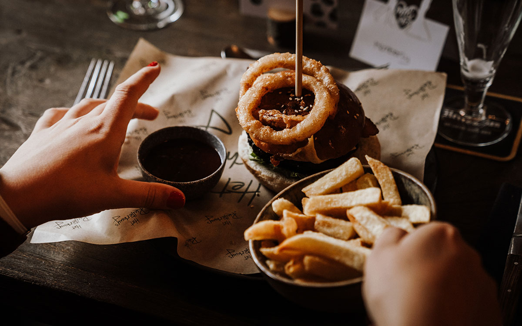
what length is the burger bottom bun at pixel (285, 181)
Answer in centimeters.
11 centimeters
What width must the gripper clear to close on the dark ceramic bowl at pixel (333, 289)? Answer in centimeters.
11 centimeters
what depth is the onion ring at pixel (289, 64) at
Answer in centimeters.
52 centimeters
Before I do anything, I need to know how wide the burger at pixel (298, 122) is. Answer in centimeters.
11 centimeters
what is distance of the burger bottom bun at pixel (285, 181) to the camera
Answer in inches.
20 inches
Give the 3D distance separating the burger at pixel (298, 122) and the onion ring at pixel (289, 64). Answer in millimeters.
56 millimeters
